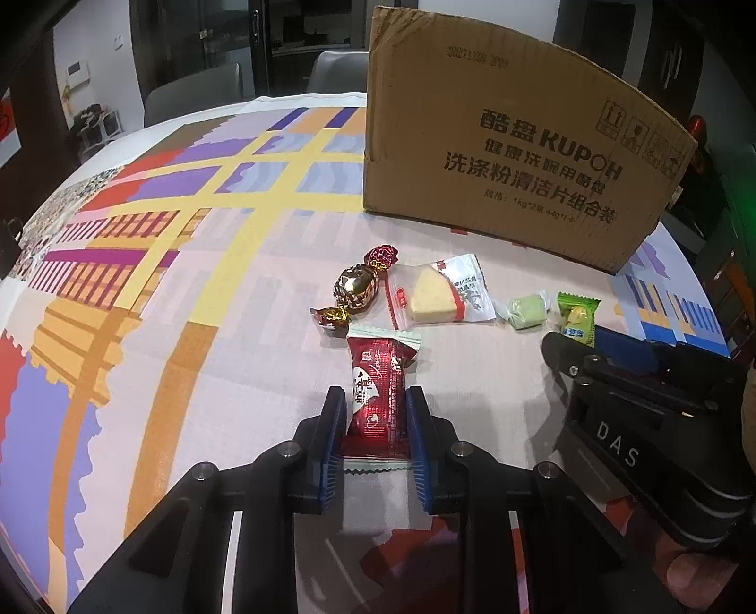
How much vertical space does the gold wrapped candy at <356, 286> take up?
I'd say 1.9 cm.

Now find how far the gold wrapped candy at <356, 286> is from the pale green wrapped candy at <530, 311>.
Looks like 10.0 cm.

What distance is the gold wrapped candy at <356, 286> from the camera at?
It's about 14.6 cm away.

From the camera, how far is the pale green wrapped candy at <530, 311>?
About 15.1 cm from the camera.

